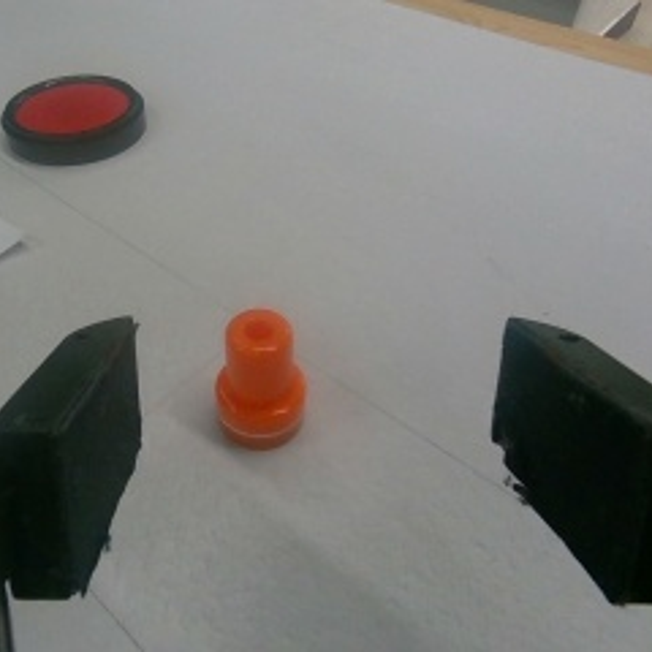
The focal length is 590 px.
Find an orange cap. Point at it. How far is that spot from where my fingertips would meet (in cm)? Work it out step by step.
Where the fingertips would meet: pixel (311, 359), depth ≈ 11.2 cm
Orange cap: pixel (259, 387), depth ≈ 15.9 cm
Ahead = object depth − fingertip depth = 15.9 − 11.2 = 4.7 cm
Right of the fingertips ≈ -1.0 cm
Down from the fingertips ≈ 1.0 cm
Distance = √(ahead² + right² + down²) = √(4.7² + (-1.0)² + 1.0²) = 4.9 cm
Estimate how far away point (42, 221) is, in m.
0.249
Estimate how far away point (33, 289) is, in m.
0.220
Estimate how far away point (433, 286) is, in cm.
21.9
